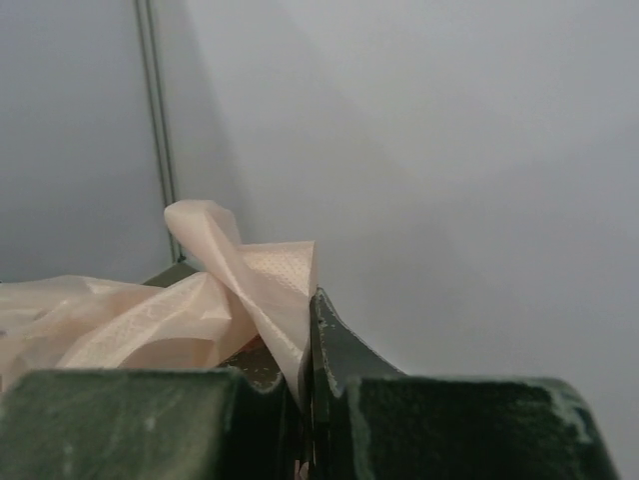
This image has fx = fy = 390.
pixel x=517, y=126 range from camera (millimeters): 514
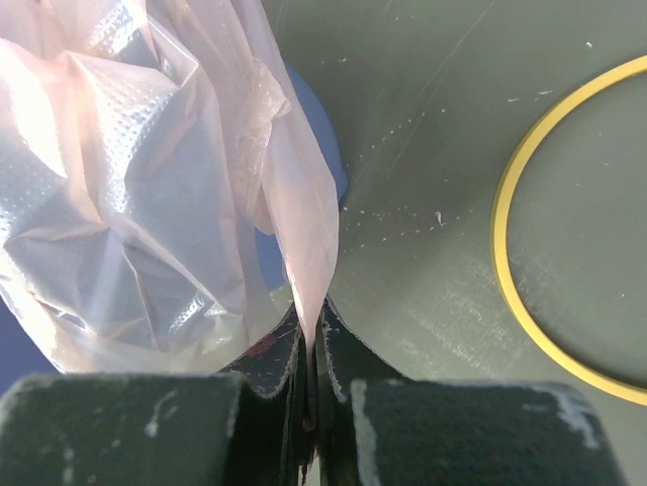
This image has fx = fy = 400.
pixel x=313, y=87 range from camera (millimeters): 356
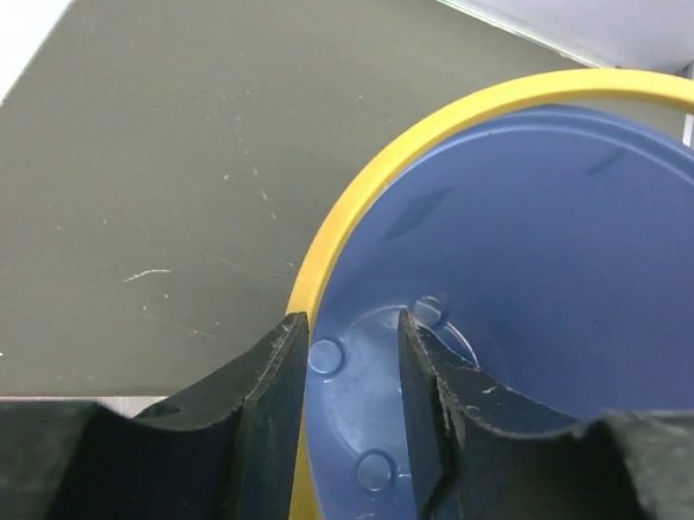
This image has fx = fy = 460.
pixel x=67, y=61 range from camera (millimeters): 470
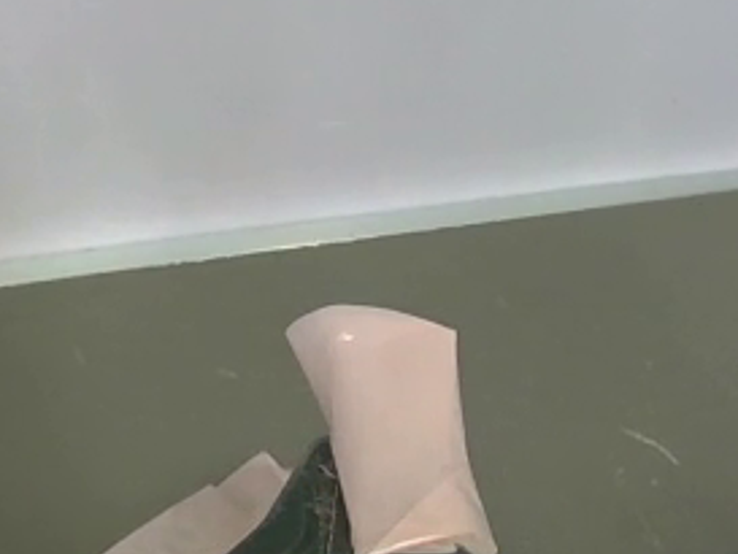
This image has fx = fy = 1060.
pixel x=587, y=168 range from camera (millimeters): 820
